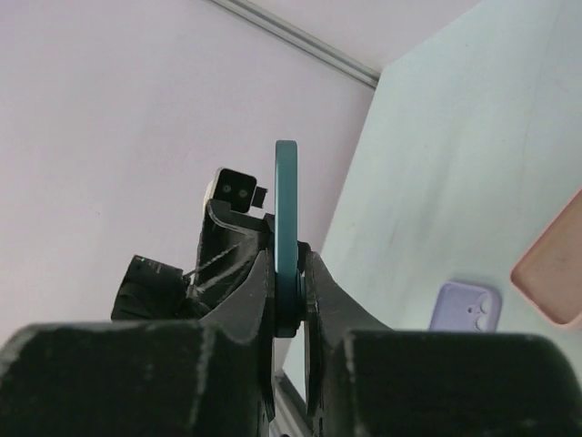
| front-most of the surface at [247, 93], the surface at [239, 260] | surface at [239, 260] |
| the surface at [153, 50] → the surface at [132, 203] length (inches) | 12.1 |
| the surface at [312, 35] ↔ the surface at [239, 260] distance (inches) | 26.4 |
